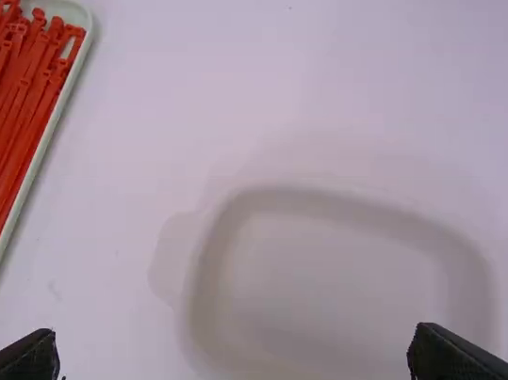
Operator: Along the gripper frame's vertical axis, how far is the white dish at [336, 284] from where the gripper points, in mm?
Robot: 90 millimeters down.
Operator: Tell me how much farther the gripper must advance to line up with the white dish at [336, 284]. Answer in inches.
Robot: 5.8 inches.
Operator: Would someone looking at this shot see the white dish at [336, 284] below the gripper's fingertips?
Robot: No.
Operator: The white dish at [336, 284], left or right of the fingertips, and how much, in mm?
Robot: 73 millimeters right.
